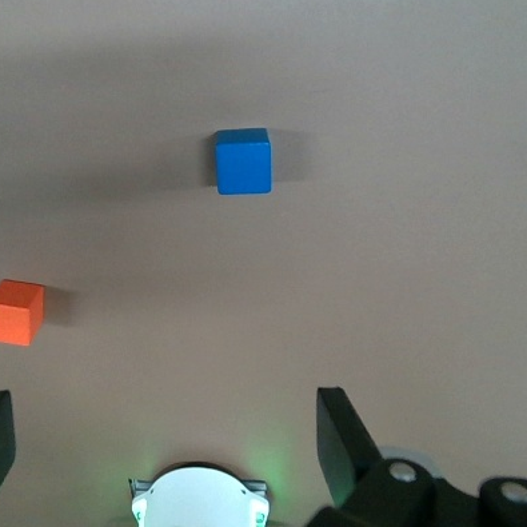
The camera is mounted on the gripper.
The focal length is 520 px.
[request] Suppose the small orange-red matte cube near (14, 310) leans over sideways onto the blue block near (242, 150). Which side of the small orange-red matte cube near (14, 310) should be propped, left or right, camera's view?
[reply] right
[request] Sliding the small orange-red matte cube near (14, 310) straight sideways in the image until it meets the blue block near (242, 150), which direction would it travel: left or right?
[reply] right
